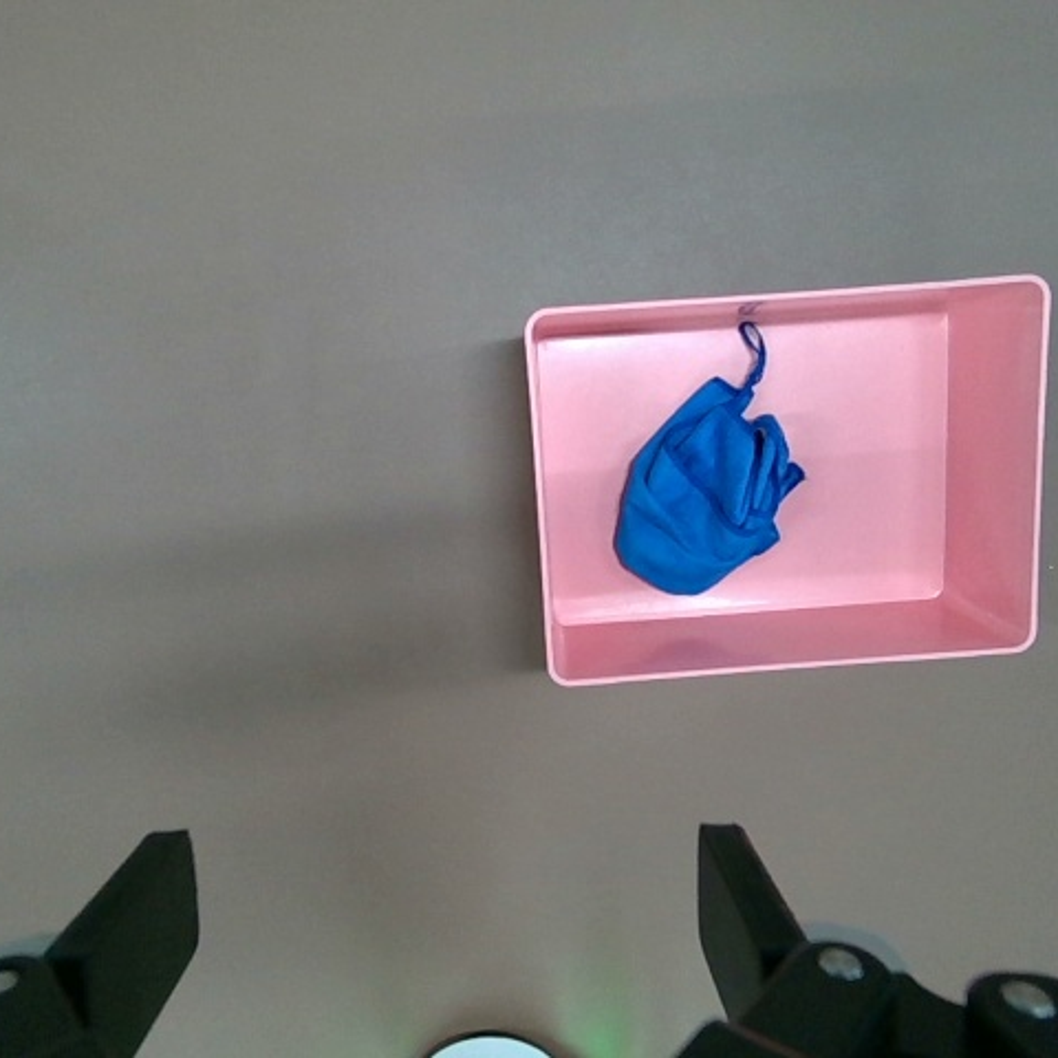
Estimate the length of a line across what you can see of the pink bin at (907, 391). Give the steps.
Real size ≈ 33.0 cm
Edges: (539, 498), (1040, 463)
Apparent size = sqrt((1040 - 539)^2 + (498 - 463)^2) = 502 px
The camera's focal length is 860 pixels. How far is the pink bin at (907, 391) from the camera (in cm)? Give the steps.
Depth = focal length * real size / apparent size = 860 * 33.0 / 502 = 56.5 cm
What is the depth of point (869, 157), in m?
0.59
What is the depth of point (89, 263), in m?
0.60
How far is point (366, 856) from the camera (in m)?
0.69
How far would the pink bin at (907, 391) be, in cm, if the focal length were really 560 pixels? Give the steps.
Depth = focal length * real size / apparent size = 560 * 33.0 / 502 = 36.8 cm
